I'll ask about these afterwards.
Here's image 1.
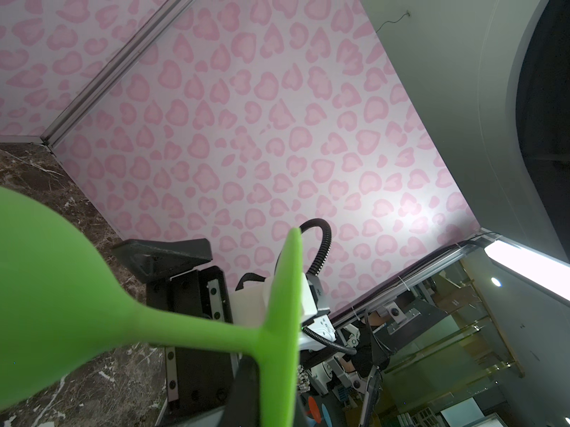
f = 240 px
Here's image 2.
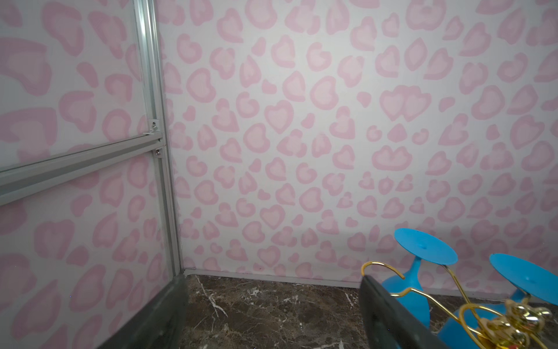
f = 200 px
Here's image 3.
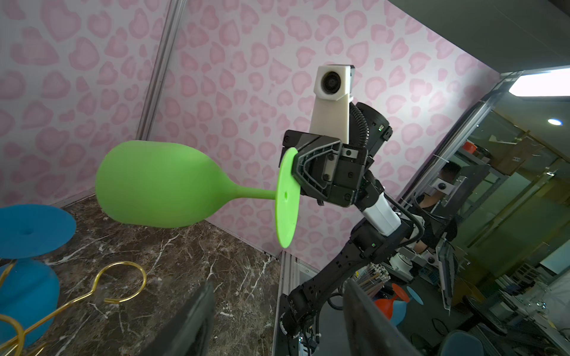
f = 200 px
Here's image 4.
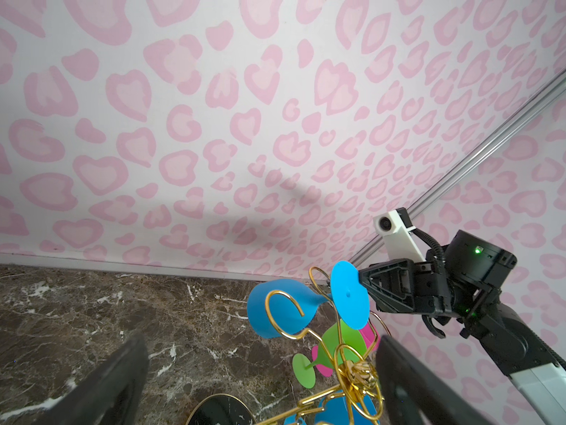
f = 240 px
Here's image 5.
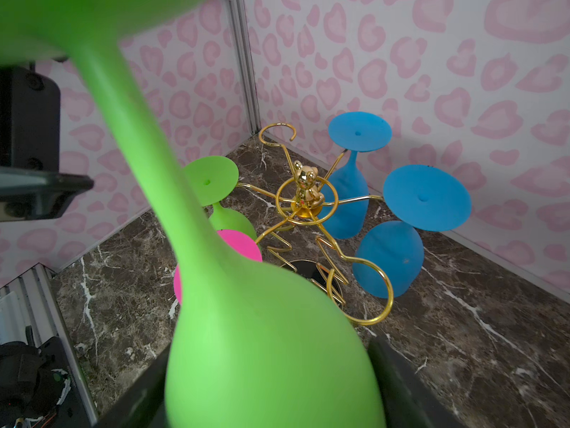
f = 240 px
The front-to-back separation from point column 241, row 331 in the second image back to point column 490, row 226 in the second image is 93 mm.
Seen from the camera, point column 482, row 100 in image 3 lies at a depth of 644 mm.
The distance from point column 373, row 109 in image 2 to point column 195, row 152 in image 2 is 469 mm.
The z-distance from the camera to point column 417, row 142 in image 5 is 529 mm.
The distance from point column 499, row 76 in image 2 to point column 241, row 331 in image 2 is 816 mm.
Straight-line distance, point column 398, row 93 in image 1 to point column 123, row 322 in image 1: 838 mm.
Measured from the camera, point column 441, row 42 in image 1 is 1965 mm away.
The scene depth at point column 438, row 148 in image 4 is 738 mm.
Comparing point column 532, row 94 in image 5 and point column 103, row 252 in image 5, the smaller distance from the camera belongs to point column 532, row 94 in image 5.
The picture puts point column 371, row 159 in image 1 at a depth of 773 mm.
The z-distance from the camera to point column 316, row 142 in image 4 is 523 mm.
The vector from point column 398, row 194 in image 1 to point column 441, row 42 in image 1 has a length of 1844 mm.
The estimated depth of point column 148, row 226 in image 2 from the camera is 502 mm.
